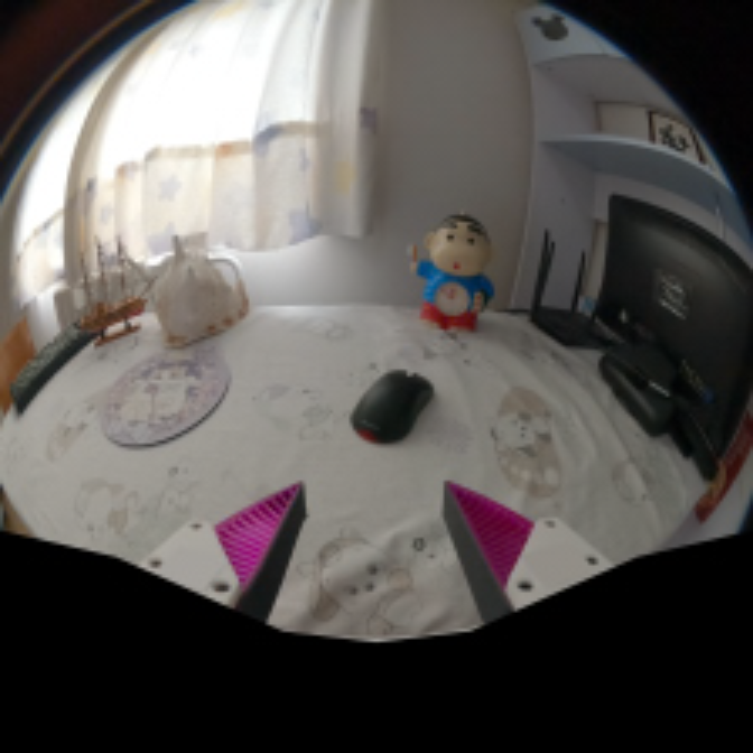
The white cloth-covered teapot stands 14 centimetres high.
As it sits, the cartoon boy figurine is 20 centimetres tall.
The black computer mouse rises 3 centimetres from the work surface.
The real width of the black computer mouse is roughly 6 centimetres.
